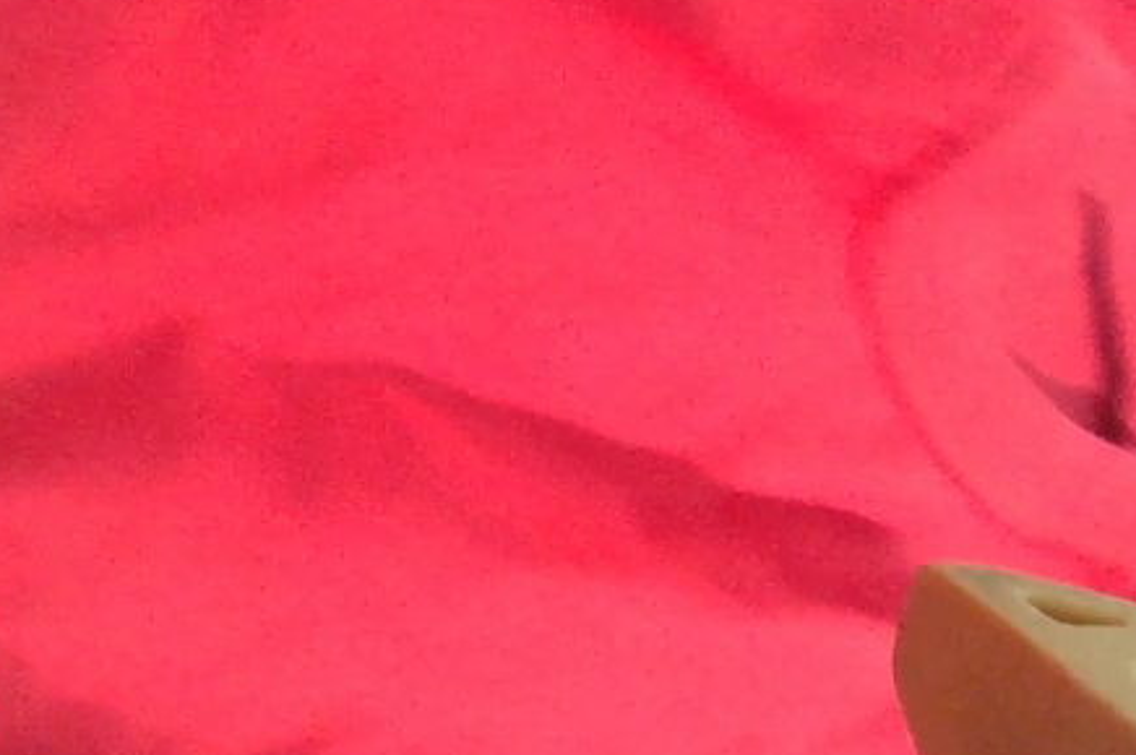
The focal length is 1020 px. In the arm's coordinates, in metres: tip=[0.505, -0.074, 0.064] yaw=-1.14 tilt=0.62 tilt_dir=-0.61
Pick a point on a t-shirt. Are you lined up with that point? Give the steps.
T-shirt: at (412, 180)
Going straight down, the gripper lands at: (246, 466)
Gap right in the picture ≈ 0.024 m
Gap up in the picture ≈ 0.035 m
Picture right, in the arm's axes = (cos(yaw), sin(yaw)) = (cos(-1.14), sin(-1.14)) = (0.418, -0.909)
Picture up, in the arm's axes = (-sin(yaw), cos(yaw)) = (0.909, 0.418)
Move = gap right · picture right + gap up · picture up = 0.024 · (0.418, -0.909) + 0.035 · (0.909, 0.418) = (0.042, -0.007) m
Target = tip + move = (0.505, -0.074) + (0.042, -0.007) = (0.547, -0.081) m
Length of the move = √(0.042² + (-0.007)²) = 0.043 m
Lined up (within 0.02 m)? 0.043 ≥ 0.02, so no
